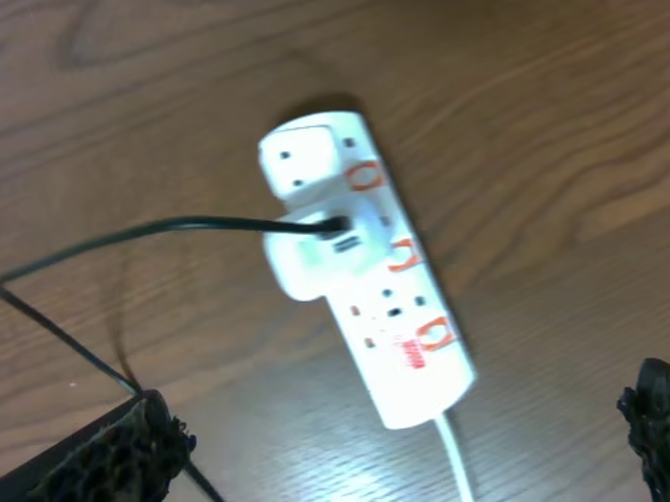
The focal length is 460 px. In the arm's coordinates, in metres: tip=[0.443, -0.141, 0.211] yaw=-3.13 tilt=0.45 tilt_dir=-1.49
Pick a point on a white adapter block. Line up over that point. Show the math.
White adapter block: at (362, 267)
Going straight down, the gripper lands at: (395, 308)
Error right in the image ≈ -0.019 m
Error up in the image ≈ 0.026 m
Image right, in the arm's axes = (cos(yaw), sin(yaw)) = (cos(-3.13), sin(-3.13)) = (-1.000, -0.012)
Image up, in the arm's axes = (-sin(yaw), cos(yaw)) = (0.012, -1.000)
Move = error right * image right + error up * image up = -0.019 * (-1.000, -0.012) + 0.026 * (0.012, -1.000) = (0.019, -0.026) m
Goal = tip + move = (0.443, -0.141) + (0.019, -0.026) = (0.462, -0.167) m
Length of the move = sqrt(0.019^2 + (-0.026)^2) = 0.032 m
Already lined up (within 0.02 m)? 0.032 >= 0.02, so no
